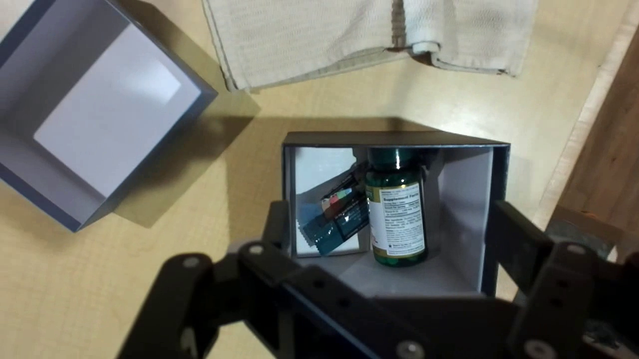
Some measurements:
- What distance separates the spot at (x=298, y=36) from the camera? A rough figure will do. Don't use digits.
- Thirteen inches
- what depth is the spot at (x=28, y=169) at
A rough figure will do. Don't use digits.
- Twelve inches
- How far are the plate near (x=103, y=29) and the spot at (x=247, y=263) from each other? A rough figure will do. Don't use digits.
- Not found
